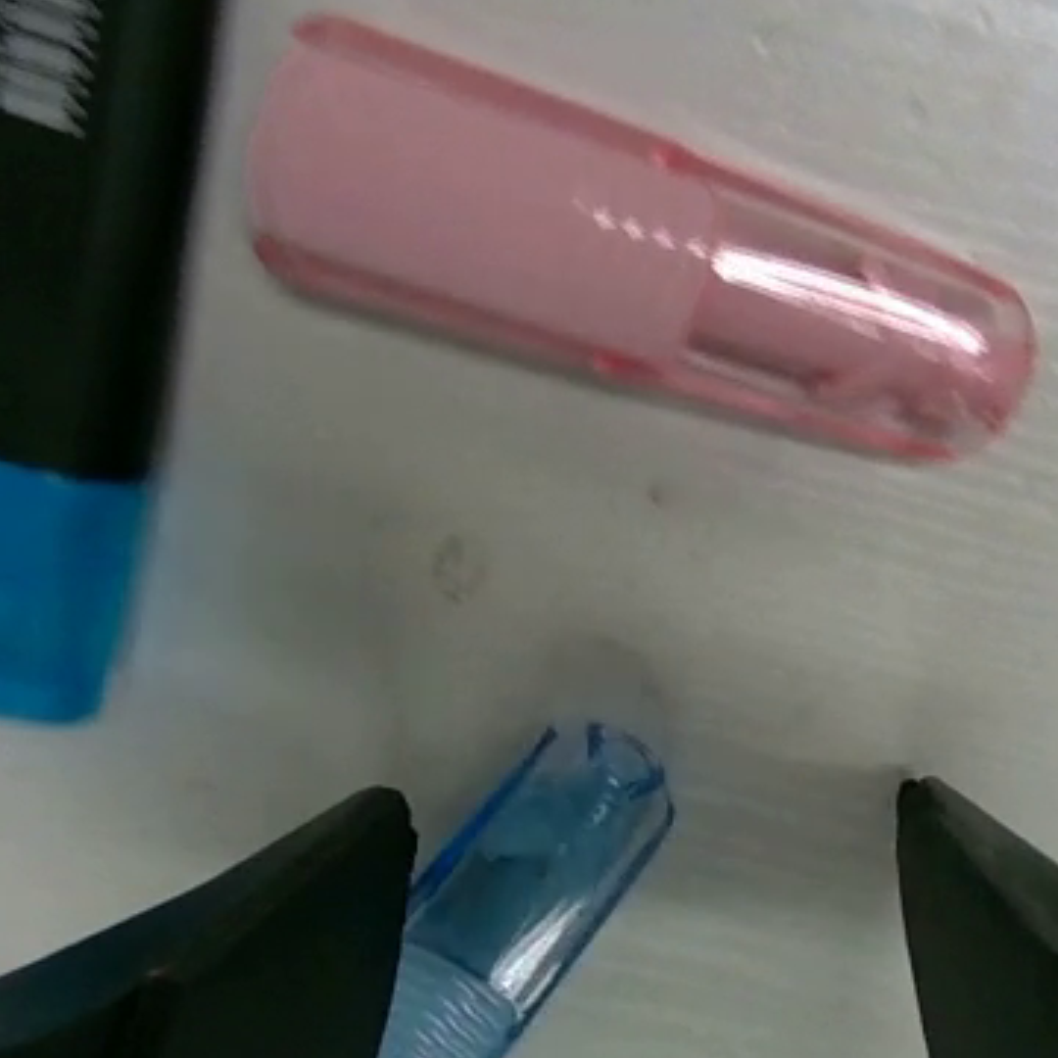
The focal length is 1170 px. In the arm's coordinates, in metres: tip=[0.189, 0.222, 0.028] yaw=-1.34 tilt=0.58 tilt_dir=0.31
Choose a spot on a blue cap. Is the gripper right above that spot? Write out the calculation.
Blue cap: at (509, 944)
Where the gripper would land: (654, 798)
Gap right in the picture ≈ -0.018 m
Gap up in the picture ≈ -0.015 m
Picture right, in the arm's axes = (cos(yaw), sin(yaw)) = (cos(-1.34), sin(-1.34)) = (0.229, -0.973)
Picture up, in the arm's axes = (-sin(yaw), cos(yaw)) = (0.973, 0.229)
Move = gap right × picture right + gap up × picture up = -0.018 × (0.229, -0.973) + (-0.015) × (0.973, 0.229) = (-0.019, 0.014) m
Goal = tip + move = (0.189, 0.222) + (-0.019, 0.014) = (0.170, 0.236) m
Length of the move = √((-0.019)² + 0.014²) = 0.024 m
Lined up (within 0.02 m)? 0.024 ≥ 0.02, so no
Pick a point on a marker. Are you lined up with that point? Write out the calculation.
Marker: at (39, 298)
Where the gripper would land: (654, 798)
Gap right in the picture ≈ -0.062 m
Gap up in the picture ≈ 0.064 m
Picture right, in the arm's axes = (cos(yaw), sin(yaw)) = (cos(-1.34), sin(-1.34)) = (0.229, -0.973)
Picture up, in the arm's axes = (-sin(yaw), cos(yaw)) = (0.973, 0.229)
Move = gap right × picture right + gap up × picture up = -0.062 × (0.229, -0.973) + 0.064 × (0.973, 0.229) = (0.048, 0.075) m
Goal = tip + move = (0.189, 0.222) + (0.048, 0.075) = (0.237, 0.297) m
Length of the move = √(0.048² + 0.075²) = 0.089 m
Lined up (within 0.02 m)? 0.089 ≥ 0.02, so no
